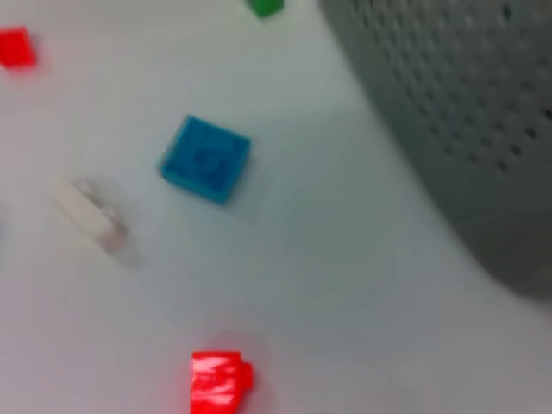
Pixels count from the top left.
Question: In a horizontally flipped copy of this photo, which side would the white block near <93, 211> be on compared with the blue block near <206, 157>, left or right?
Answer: Right.

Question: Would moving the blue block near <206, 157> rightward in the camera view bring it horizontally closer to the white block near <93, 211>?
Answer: No.

